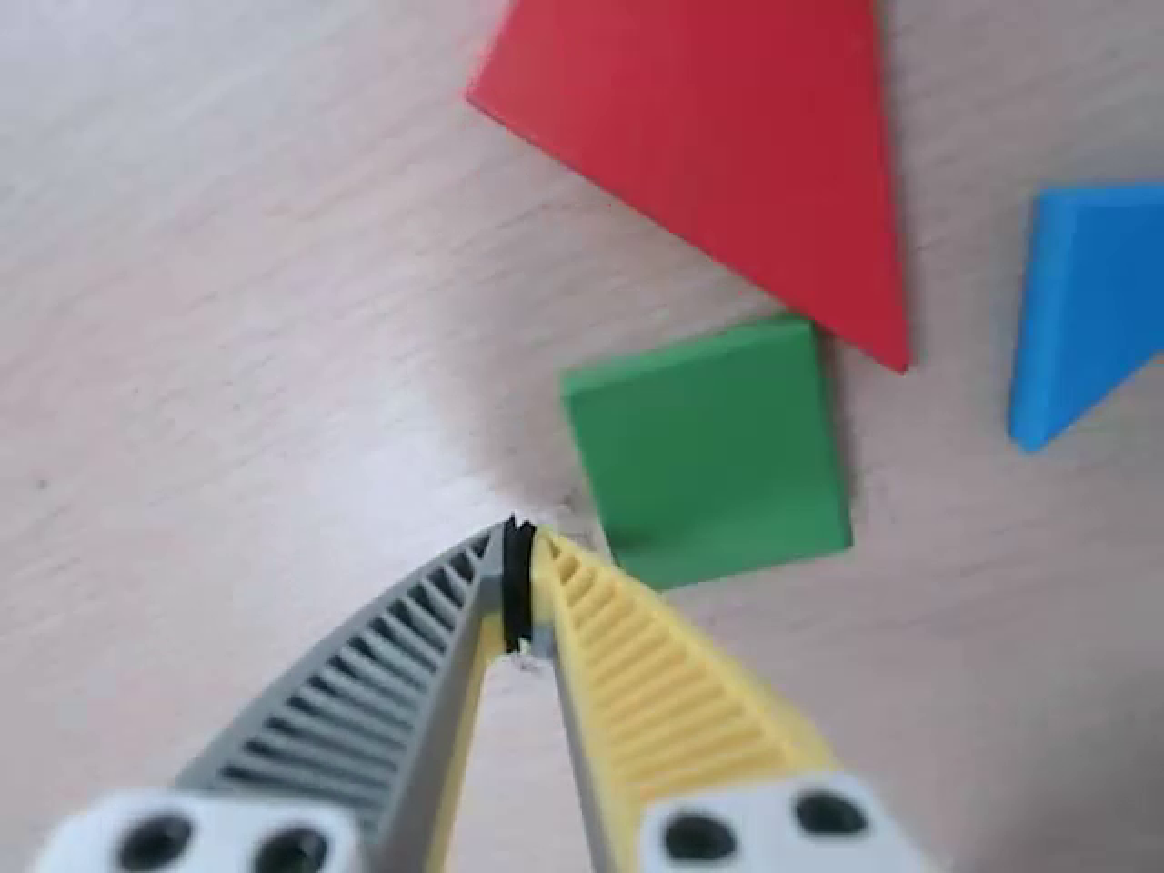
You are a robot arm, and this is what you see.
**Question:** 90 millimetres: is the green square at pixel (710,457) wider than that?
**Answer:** no

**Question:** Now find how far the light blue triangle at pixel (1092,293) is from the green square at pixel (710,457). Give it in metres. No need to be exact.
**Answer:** About 0.05 metres.

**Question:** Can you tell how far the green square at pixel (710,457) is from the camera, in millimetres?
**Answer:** It's 124 millimetres away.

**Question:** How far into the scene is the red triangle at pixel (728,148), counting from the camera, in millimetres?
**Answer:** Roughly 105 millimetres from the viewpoint.

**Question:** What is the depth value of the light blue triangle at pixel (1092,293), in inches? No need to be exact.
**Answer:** Around 4 inches.

